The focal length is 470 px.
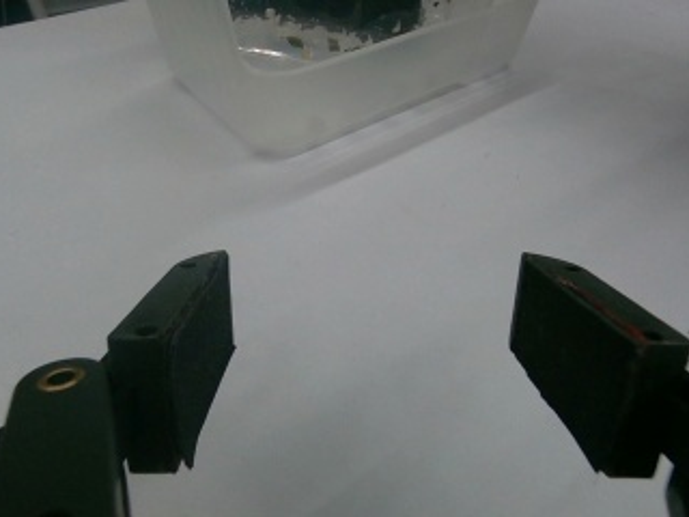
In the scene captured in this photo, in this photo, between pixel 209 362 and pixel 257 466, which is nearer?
pixel 209 362

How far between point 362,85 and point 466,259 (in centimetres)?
10.8

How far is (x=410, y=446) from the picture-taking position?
14.9 centimetres

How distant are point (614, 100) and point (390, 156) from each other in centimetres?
17.3

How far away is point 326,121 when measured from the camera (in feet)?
0.81

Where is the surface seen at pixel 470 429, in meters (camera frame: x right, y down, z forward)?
(0.041, 0.056, 0.154)

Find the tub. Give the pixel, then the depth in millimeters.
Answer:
(345, 80), 235 millimeters

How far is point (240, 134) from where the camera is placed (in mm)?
249

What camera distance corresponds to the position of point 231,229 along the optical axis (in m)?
0.21

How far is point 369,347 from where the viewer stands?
0.17m

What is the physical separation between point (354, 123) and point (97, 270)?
6.02 inches

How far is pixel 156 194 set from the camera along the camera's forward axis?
0.728 feet

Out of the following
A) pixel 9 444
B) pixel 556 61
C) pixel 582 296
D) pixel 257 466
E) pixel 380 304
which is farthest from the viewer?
pixel 556 61

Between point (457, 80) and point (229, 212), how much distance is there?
17.7cm

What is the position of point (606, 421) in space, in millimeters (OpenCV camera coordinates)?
(41, 25, 74)

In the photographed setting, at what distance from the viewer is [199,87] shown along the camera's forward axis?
0.858 ft

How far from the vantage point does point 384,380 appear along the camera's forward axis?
16.4cm

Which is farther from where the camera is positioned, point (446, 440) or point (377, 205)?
point (377, 205)
